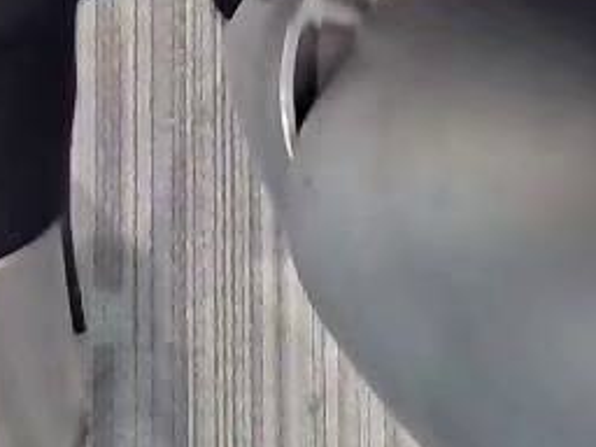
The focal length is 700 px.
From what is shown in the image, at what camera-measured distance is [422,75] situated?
10.2 cm

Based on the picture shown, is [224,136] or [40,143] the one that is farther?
[224,136]

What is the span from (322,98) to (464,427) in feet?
0.17

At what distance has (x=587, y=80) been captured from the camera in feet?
0.30

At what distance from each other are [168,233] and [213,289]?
0.06 meters

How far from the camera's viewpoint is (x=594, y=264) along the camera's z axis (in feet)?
0.28

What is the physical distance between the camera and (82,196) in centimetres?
58.5

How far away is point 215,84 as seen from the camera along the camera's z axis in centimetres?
56.6

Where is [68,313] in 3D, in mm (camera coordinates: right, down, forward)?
(-22, 9, 68)

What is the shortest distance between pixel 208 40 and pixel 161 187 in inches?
4.98

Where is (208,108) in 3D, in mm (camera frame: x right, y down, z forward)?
(-71, -94, 568)

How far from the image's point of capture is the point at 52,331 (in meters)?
0.06

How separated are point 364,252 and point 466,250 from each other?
1.7 centimetres

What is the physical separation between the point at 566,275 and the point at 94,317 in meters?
0.55

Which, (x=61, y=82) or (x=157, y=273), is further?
(x=157, y=273)

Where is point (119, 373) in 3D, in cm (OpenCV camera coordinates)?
(-14.8, 12.5, 58.9)

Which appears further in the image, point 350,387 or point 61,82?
point 350,387

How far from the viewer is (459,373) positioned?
97 mm

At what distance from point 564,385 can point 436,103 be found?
0.04m

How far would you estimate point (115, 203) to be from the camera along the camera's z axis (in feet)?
1.91

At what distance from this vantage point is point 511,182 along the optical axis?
0.299ft
